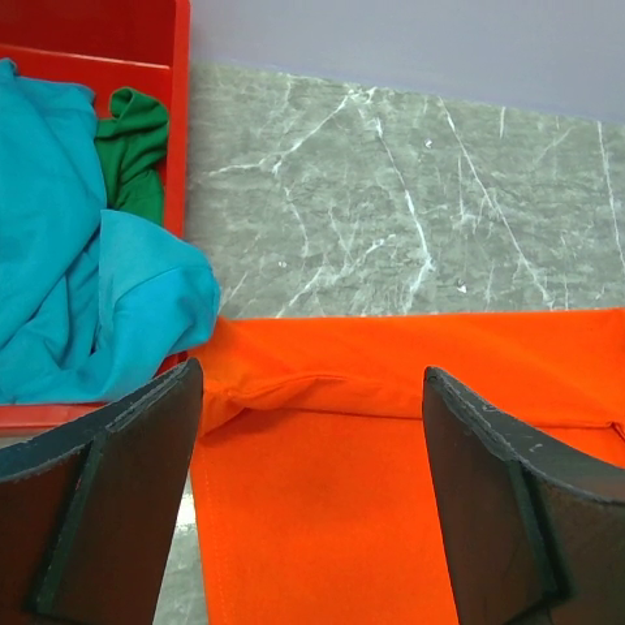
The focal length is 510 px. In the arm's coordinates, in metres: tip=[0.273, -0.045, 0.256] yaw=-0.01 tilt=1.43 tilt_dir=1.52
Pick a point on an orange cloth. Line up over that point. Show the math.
Orange cloth: pixel (320, 530)
Going straight down, the gripper lands at: (241, 517)
Gap right in the image ≈ 0.057 m
Gap up in the image ≈ -0.005 m
Image right, in the arm's axes = (cos(yaw), sin(yaw)) = (cos(-0.01), sin(-0.01)) = (1.000, -0.010)
Image up, in the arm's axes = (-sin(yaw), cos(yaw)) = (0.010, 1.000)
Move = gap right · image right + gap up · image up = 0.057 · (1.000, -0.010) + (-0.005) · (0.010, 1.000) = (0.057, -0.006) m
New position = tip + move = (0.273, -0.045) + (0.057, -0.006) = (0.330, -0.051) m
Distance to move = √(0.057² + (-0.006)²) = 0.057 m
Already lined up (within 0.02 m)? 0.057 ≥ 0.02, so no
